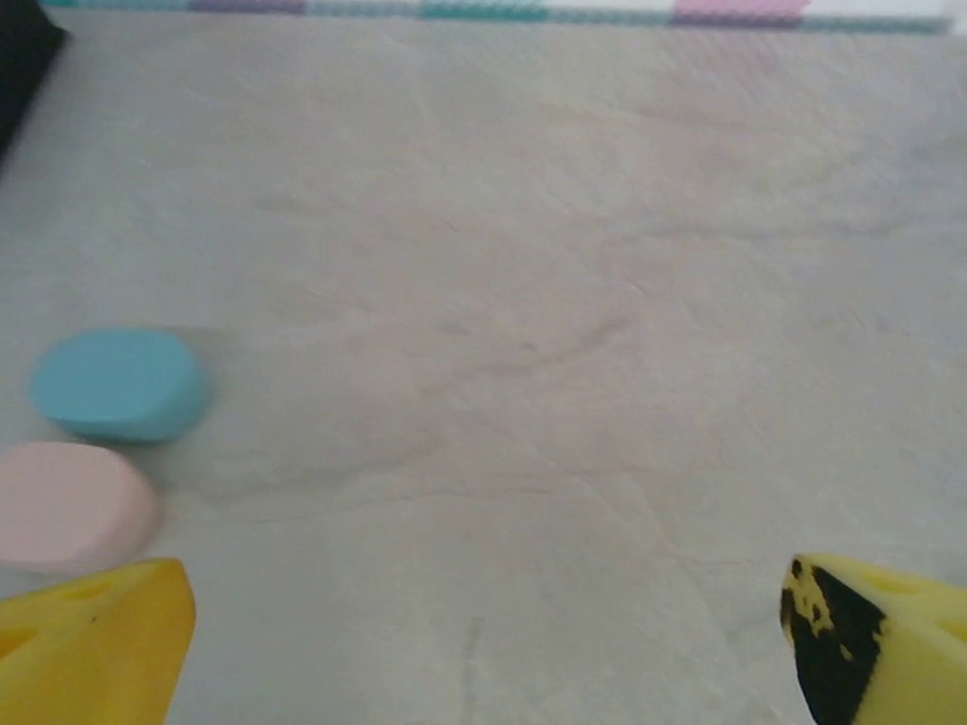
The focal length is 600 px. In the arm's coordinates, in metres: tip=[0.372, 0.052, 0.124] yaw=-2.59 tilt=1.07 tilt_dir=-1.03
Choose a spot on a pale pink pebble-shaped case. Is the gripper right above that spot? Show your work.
Pale pink pebble-shaped case: at (68, 503)
Going straight down, the gripper lands at: (482, 680)
Error right in the picture: about -0.134 m
Error up in the picture: about 0.049 m
Picture right, in the arm's axes = (cos(yaw), sin(yaw)) = (cos(-2.59), sin(-2.59)) = (-0.852, -0.524)
Picture up, in the arm's axes = (-sin(yaw), cos(yaw)) = (0.524, -0.852)
Move = error right * picture right + error up * picture up = -0.134 * (-0.852, -0.524) + 0.049 * (0.524, -0.852) = (0.140, 0.028) m
New position = tip + move = (0.372, 0.052) + (0.140, 0.028) = (0.512, 0.080) m
Length of the move = sqrt(0.140^2 + 0.028^2) = 0.143 m
Lined up (within 0.02 m)? 0.143 >= 0.02, so no
